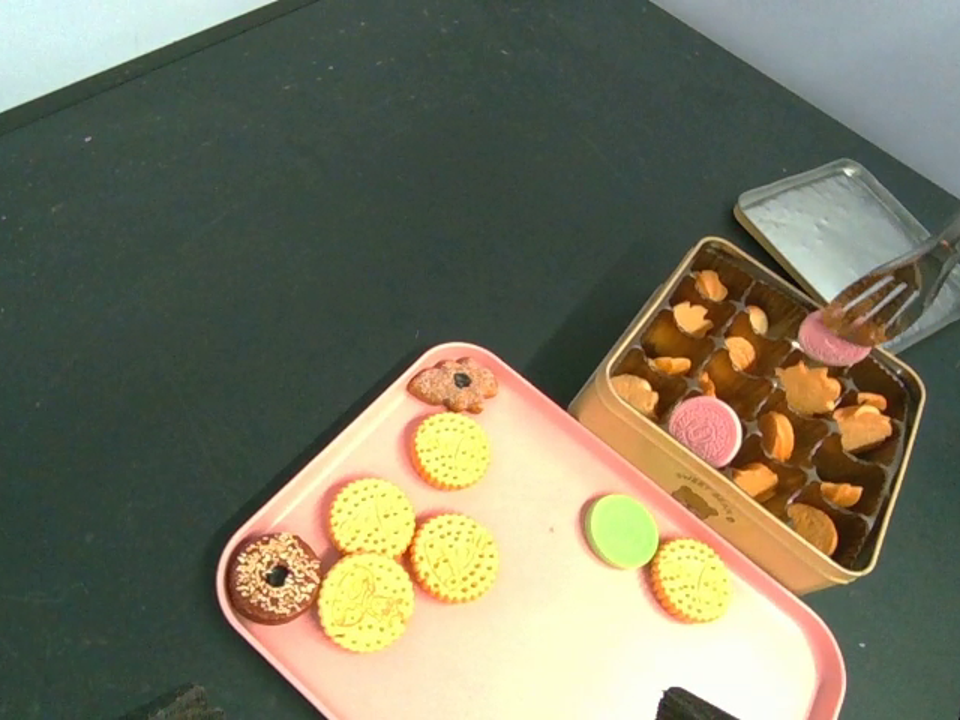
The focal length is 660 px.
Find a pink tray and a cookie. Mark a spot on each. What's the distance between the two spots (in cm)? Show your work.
Pink tray: at (561, 648), depth ≈ 34.6 cm
Cookie: at (456, 386), depth ≈ 40.3 cm
Gap across the image ≈ 14.8 cm
Depth gap = 40.3 - 34.6 = 5.7 cm
Straight-line distance = √(gap across the image² + depth gap²) = √(14.8² + 5.7²) = 15.9 cm
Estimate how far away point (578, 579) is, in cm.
36.8
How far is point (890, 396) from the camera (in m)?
0.44
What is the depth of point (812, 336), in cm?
42.3
